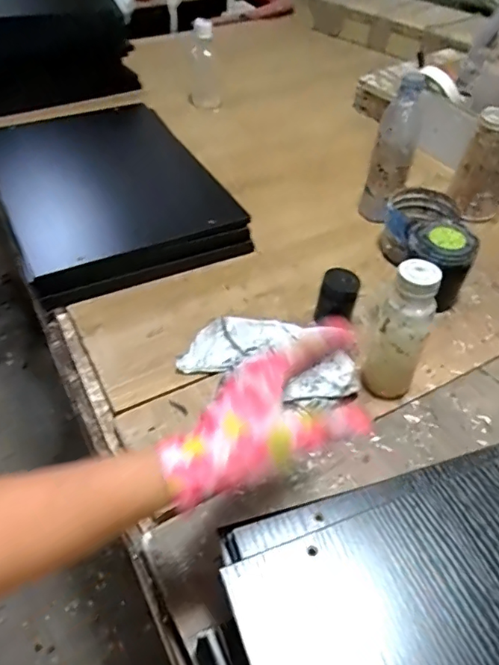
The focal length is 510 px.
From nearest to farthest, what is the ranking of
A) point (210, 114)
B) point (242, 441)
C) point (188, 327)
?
1. point (242, 441)
2. point (188, 327)
3. point (210, 114)

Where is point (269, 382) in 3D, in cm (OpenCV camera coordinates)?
(1.3, 3.3, 33.8)

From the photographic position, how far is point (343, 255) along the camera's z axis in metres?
0.780

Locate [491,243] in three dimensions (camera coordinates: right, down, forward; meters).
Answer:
(0.377, -0.139, 0.790)

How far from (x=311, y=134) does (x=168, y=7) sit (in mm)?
953

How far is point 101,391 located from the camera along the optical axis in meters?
0.597

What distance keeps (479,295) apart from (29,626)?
114.9 cm

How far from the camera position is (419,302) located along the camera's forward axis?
49.3 centimetres

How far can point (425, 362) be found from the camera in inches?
24.35

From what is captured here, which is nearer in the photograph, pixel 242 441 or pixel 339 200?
pixel 242 441

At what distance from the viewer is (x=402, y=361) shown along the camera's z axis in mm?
543

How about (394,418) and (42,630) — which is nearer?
(394,418)

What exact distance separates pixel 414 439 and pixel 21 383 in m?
1.328

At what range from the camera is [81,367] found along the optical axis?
2.058 ft

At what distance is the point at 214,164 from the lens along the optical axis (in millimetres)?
920

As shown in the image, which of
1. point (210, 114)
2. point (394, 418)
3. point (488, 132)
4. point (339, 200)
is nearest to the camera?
point (394, 418)

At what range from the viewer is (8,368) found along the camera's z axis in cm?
157.7

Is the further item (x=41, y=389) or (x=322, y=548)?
(x=41, y=389)

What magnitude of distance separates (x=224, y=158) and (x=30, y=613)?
1.070 meters

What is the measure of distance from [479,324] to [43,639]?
1.115m

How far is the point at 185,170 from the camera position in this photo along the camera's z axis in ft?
3.947

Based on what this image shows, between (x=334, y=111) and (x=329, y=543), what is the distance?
93.1cm

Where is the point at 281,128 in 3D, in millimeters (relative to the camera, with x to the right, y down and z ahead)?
(67, -419, 1044)
